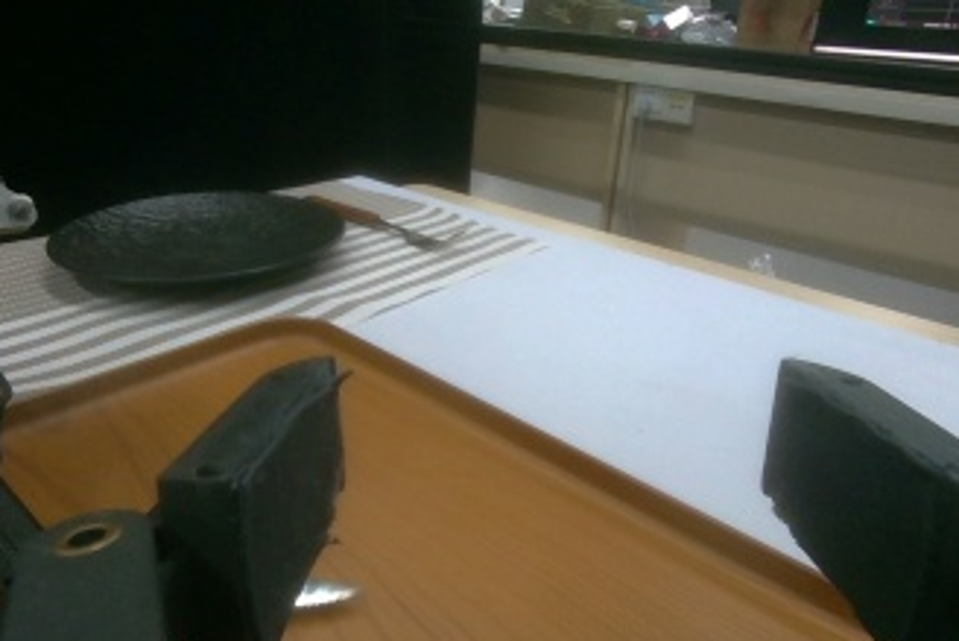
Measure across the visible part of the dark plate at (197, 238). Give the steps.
True span ≈ 20.1 cm
Opposite edges: (51, 238), (337, 238)
Span in pixels = 337 − 51 = 286 px
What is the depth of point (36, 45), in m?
0.56
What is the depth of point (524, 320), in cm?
43.2
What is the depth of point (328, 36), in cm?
79.8
